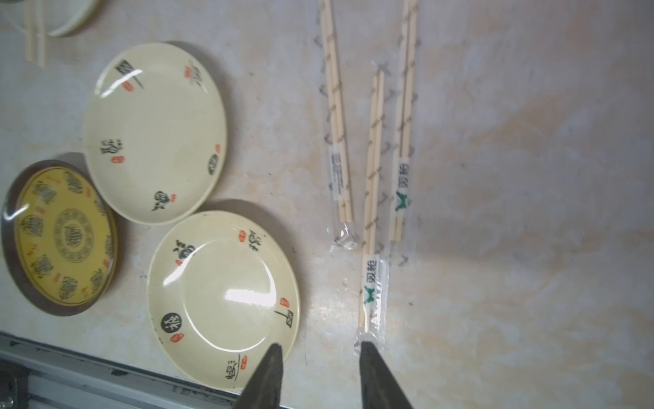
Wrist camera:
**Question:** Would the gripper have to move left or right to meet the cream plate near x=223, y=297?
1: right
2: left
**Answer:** 2: left

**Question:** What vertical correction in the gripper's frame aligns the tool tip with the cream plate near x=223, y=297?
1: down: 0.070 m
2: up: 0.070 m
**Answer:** 1: down: 0.070 m

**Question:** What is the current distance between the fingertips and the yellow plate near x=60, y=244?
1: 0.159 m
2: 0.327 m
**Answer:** 2: 0.327 m

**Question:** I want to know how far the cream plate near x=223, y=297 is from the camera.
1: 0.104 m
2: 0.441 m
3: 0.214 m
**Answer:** 3: 0.214 m

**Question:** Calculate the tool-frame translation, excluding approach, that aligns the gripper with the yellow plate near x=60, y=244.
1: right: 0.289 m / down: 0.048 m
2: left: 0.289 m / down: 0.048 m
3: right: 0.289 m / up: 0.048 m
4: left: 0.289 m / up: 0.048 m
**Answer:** 2: left: 0.289 m / down: 0.048 m

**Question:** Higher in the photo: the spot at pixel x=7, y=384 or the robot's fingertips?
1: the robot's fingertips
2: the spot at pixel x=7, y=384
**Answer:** 1: the robot's fingertips

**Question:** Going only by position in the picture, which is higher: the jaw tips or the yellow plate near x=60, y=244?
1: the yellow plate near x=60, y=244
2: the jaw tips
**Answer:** 1: the yellow plate near x=60, y=244

